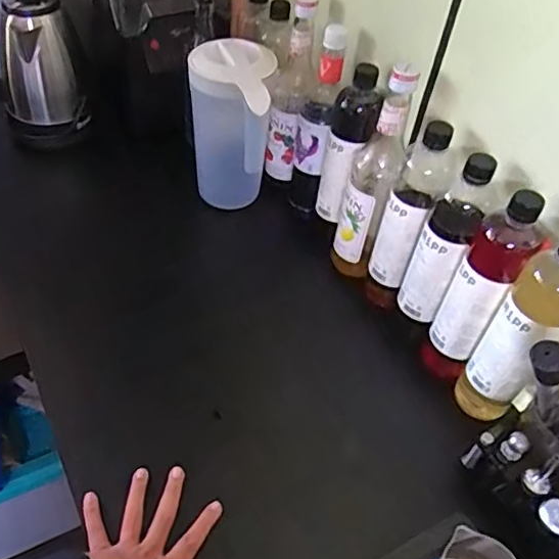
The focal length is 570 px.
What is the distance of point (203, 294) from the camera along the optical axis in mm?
1006

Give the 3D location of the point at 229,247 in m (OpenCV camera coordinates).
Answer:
(-0.086, -0.054, 0.976)

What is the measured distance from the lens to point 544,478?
0.592m

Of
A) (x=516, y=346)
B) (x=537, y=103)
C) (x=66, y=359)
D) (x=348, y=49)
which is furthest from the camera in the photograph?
(x=66, y=359)

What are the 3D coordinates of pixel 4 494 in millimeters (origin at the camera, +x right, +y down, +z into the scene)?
(-509, 397, 1037)

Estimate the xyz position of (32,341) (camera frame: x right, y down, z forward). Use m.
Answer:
(-0.415, 0.105, 0.940)

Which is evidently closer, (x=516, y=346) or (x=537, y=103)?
(x=516, y=346)

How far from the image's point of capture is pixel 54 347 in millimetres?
957

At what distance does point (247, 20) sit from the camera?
3.009ft

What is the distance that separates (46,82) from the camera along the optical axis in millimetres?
997

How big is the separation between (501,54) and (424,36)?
36.1 centimetres

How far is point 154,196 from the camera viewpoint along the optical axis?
39.63 inches

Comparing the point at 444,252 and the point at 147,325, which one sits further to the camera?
the point at 147,325

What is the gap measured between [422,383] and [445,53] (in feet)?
1.329

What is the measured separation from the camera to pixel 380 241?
0.773 meters

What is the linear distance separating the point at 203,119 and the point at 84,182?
11.11 inches

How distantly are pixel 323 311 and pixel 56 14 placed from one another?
651 mm

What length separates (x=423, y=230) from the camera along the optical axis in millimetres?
689

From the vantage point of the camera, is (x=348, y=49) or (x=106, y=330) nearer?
(x=348, y=49)

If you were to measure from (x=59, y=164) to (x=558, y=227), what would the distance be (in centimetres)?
79.8

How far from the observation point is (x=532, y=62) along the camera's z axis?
2.122 ft

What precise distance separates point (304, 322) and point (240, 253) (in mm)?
159

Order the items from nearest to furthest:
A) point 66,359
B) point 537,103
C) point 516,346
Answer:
point 516,346 → point 537,103 → point 66,359
